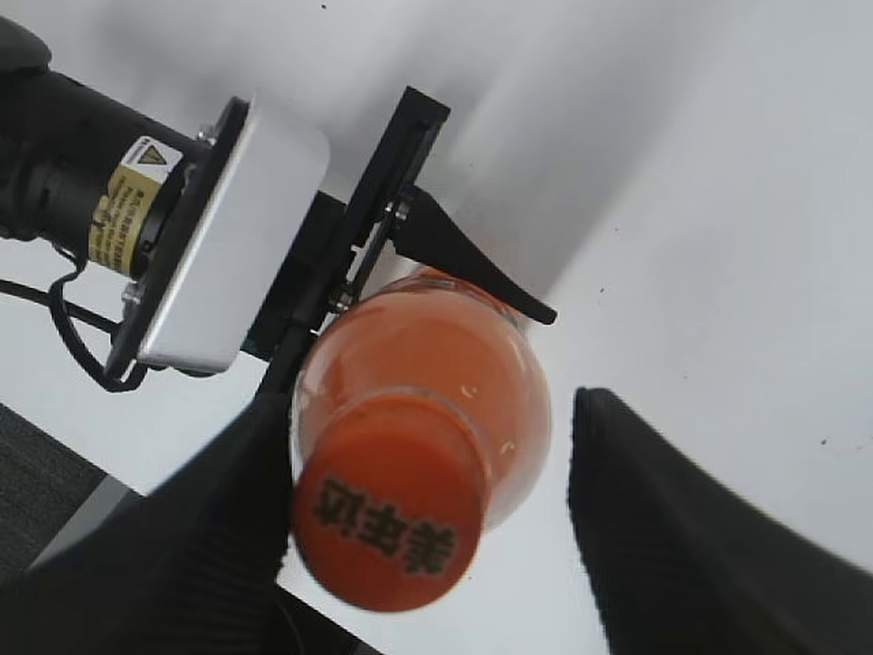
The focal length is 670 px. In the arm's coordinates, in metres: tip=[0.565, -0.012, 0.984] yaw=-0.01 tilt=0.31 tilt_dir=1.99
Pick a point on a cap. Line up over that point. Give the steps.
Cap: at (389, 520)
Going straight down, the gripper lands at: (433, 444)
Gap right in the picture: about -0.005 m
Gap up in the picture: about -0.005 m
Picture right, in the arm's axes = (cos(yaw), sin(yaw)) = (cos(-0.01), sin(-0.01)) = (1.000, -0.010)
Picture up, in the arm's axes = (-sin(yaw), cos(yaw)) = (0.010, 1.000)
Move = gap right * picture right + gap up * picture up = -0.005 * (1.000, -0.010) + (-0.005) * (0.010, 1.000) = (-0.005, -0.005) m
New position = tip + move = (0.565, -0.012) + (-0.005, -0.005) = (0.560, -0.017) m
Distance to move = sqrt((-0.005)^2 + (-0.005)^2) = 0.007 m
Lined up to begin with (within 0.02 m)? 0.007 < 0.02, so yes
